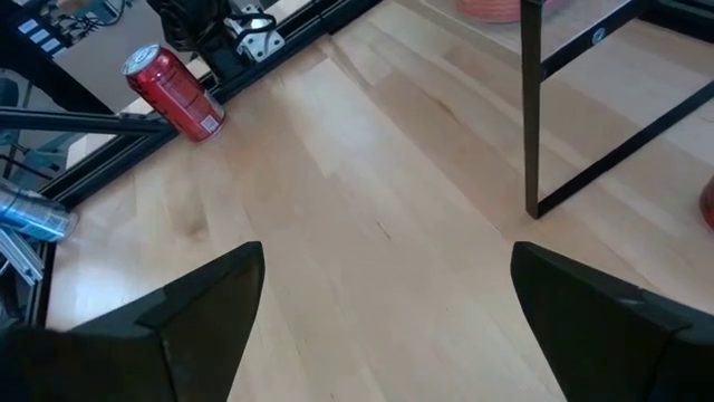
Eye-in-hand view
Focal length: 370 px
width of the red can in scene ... 6.2 cm
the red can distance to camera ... 43.8 cm
